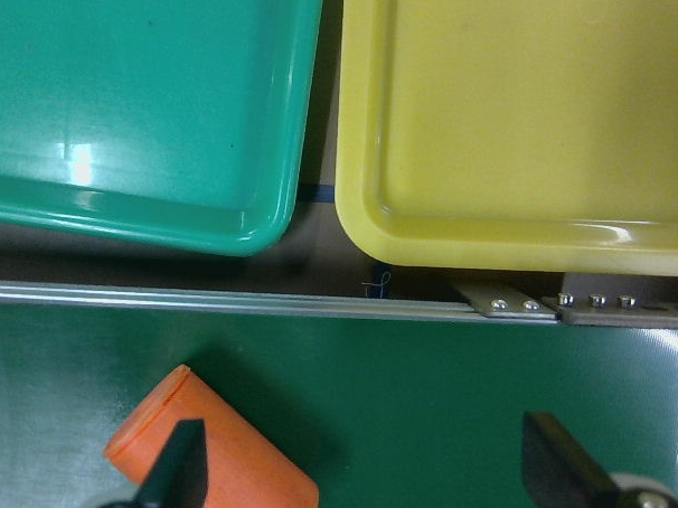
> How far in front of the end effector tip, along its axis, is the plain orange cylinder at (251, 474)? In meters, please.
Something like 0.04 meters.
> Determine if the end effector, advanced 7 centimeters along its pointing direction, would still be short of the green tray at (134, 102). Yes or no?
yes
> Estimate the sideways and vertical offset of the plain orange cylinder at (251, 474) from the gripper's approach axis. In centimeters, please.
Move 4 centimeters to the left and 4 centimeters down.
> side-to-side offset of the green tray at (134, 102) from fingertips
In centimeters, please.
Something like 11 centimeters to the left.
